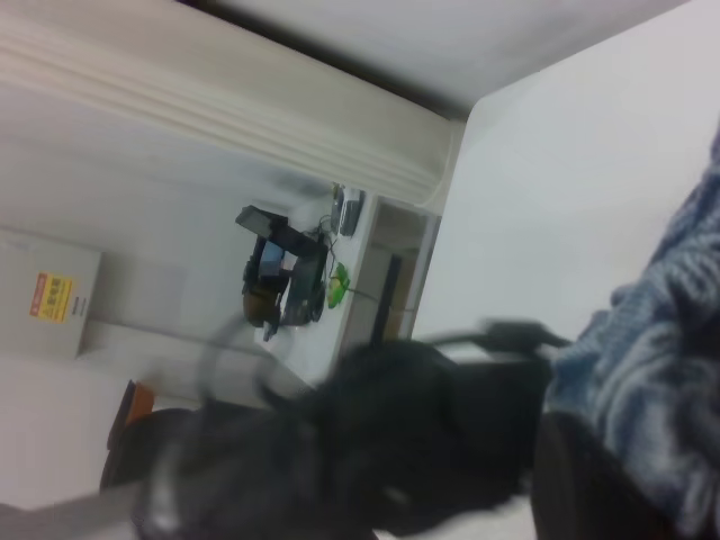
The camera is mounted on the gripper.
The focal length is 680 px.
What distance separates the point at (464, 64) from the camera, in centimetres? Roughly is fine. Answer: The depth is 92 cm.
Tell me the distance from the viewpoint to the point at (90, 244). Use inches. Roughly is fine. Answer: It's 118 in away.
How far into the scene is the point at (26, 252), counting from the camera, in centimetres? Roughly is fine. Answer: The depth is 293 cm.
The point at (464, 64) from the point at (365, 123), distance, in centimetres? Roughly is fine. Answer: Around 16 cm.
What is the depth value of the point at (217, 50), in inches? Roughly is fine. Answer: Somewhere near 35 in.
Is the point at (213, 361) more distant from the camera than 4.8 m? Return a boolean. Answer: false
